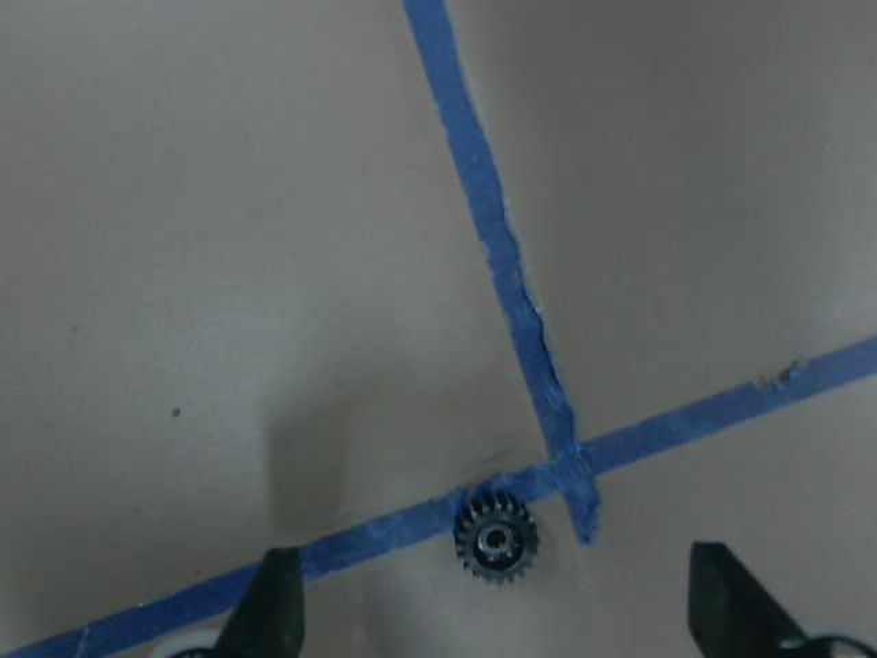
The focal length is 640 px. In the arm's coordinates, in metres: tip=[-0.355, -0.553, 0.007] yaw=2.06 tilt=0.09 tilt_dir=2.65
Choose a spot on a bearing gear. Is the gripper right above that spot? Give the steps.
Bearing gear: at (496, 536)
Where the gripper would land: (487, 548)
Gap right in the image ≈ 0.003 m
Gap up in the image ≈ 0.002 m
Image right, in the arm's axes = (cos(yaw), sin(yaw)) = (cos(2.06), sin(2.06)) = (-0.470, 0.883)
Image up, in the arm's axes = (-sin(yaw), cos(yaw)) = (-0.883, -0.470)
Move = gap right · image right + gap up · image up = 0.003 · (-0.470, 0.883) + 0.002 · (-0.883, -0.470) = (-0.003, 0.002) m
Goal = tip + move = (-0.355, -0.553) + (-0.003, 0.002) = (-0.358, -0.551) m
Distance to move = √((-0.003)² + 0.002²) = 0.004 m
Lined up (within 0.02 m)? 0.004 < 0.02, so yes
